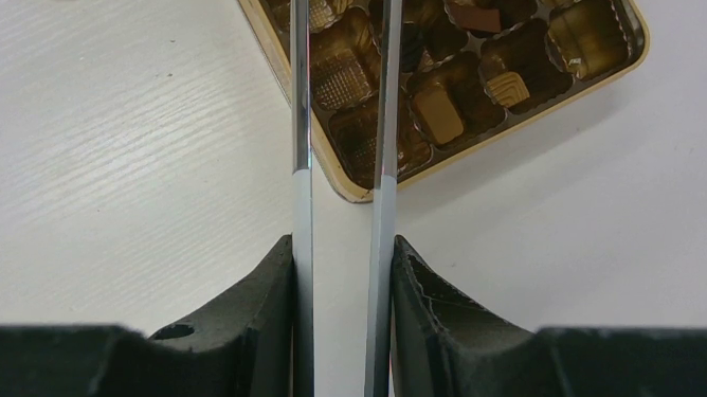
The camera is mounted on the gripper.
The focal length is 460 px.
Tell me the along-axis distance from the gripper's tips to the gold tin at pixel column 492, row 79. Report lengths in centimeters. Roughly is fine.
13 centimeters
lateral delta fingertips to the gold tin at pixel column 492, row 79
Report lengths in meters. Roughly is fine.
right by 0.08 meters
